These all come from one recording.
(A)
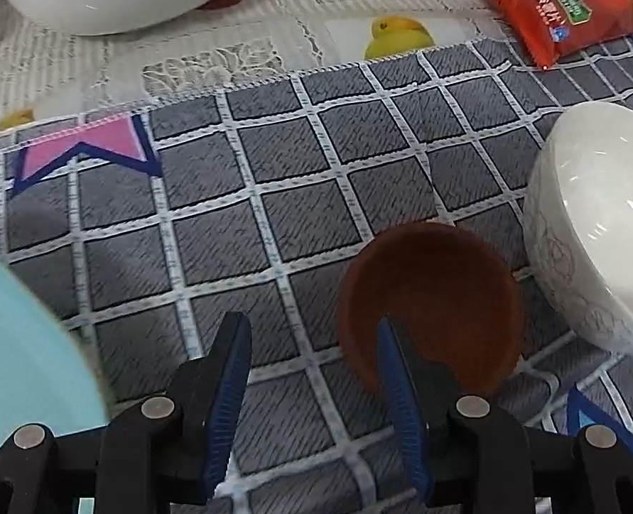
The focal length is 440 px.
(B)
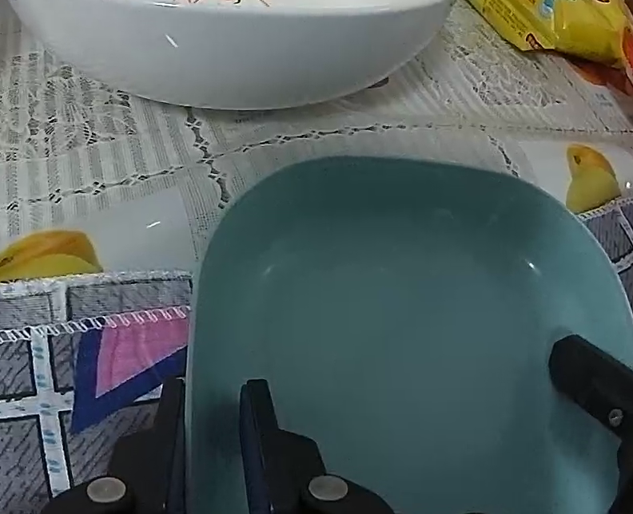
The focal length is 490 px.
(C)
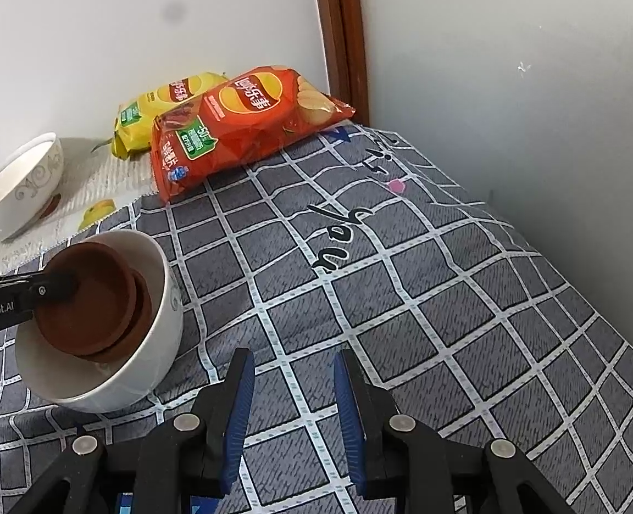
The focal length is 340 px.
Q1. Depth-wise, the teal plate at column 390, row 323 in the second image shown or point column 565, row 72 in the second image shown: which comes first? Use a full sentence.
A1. Between the teal plate at column 390, row 323 in the second image shown and point column 565, row 72 in the second image shown, the one closer to the camera is the teal plate at column 390, row 323 in the second image shown.

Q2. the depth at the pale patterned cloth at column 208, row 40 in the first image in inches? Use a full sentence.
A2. Looking through the camera, the pale patterned cloth at column 208, row 40 in the first image is about 9.0 inches away.

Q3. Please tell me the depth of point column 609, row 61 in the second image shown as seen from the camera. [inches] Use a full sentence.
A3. The camera is separated from point column 609, row 61 in the second image shown by 11.7 inches.

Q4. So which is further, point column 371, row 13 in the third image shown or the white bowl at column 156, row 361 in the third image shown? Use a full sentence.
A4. Between point column 371, row 13 in the third image shown and the white bowl at column 156, row 361 in the third image shown, the object deeper in the scene is point column 371, row 13 in the third image shown.

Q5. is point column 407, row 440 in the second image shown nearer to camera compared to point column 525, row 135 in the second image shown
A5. yes

